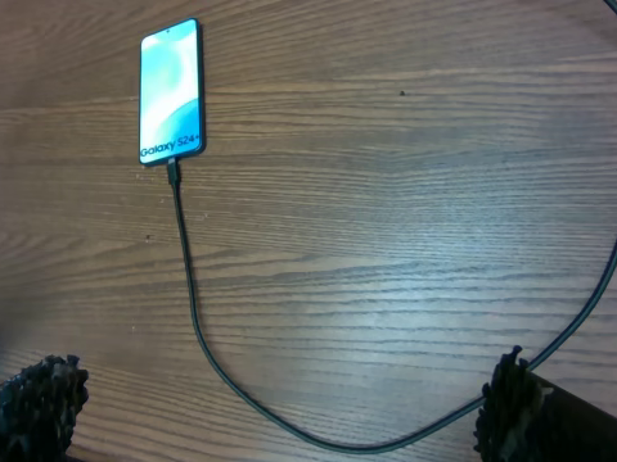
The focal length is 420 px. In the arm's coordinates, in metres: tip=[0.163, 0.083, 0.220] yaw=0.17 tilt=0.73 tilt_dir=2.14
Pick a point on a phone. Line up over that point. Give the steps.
Phone: at (172, 136)
Where the gripper would land: (390, 344)
Offset right in the image ≈ -0.205 m
Offset up in the image ≈ 0.196 m
Image right, in the arm's axes = (cos(yaw), sin(yaw)) = (cos(0.17), sin(0.17)) = (0.986, 0.169)
Image up, in the arm's axes = (-sin(yaw), cos(yaw)) = (-0.169, 0.986)
Move = offset right × image right + offset up × image up = -0.205 × (0.986, 0.169) + 0.196 × (-0.169, 0.986) = (-0.235, 0.159) m
Goal = tip + move = (0.163, 0.083) + (-0.235, 0.159) = (-0.072, 0.242) m
Distance to move = √((-0.235)² + 0.159²) = 0.284 m
Lined up to begin with (within 0.02 m)? 0.284 ≥ 0.02, so no
